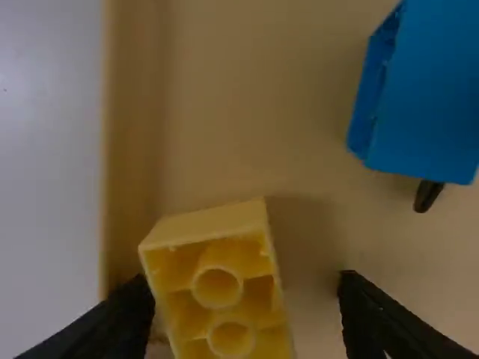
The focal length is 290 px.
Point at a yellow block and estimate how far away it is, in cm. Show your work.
Location: (218, 287)
Edge pixels: (157, 301), (278, 277)
Size in pixels = √((278 − 157)² + (301 − 277)²) = 123 px
True size ≈ 3.2 cm
Depth = focal length × true size / size in pixels = 290 × 3.2 / 123 = 7.5 cm
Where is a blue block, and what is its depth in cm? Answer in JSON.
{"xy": [426, 90], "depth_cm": 5.5}
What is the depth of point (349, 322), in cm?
8.6
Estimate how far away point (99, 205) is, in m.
0.088
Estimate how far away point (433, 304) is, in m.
0.105
